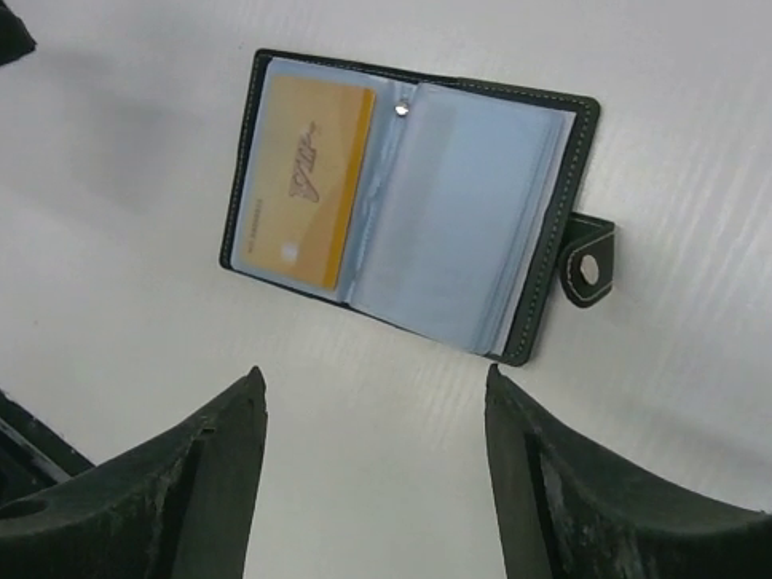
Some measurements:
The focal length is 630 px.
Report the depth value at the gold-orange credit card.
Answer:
Around 267mm.
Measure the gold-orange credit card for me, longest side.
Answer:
Around 86mm.
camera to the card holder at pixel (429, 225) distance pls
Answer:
Around 257mm.
